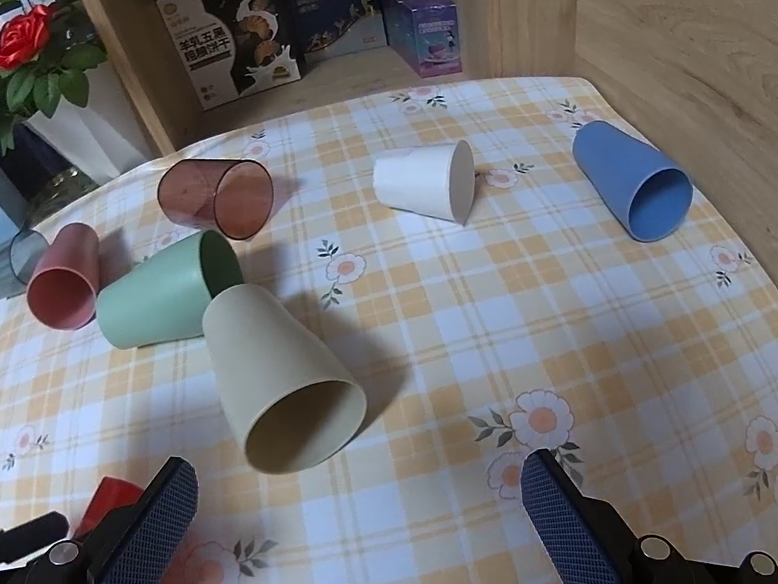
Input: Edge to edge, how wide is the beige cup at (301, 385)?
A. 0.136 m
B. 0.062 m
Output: B.
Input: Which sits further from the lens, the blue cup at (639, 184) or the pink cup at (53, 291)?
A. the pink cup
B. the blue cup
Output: A.
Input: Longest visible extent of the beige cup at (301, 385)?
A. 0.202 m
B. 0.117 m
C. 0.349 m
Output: B.
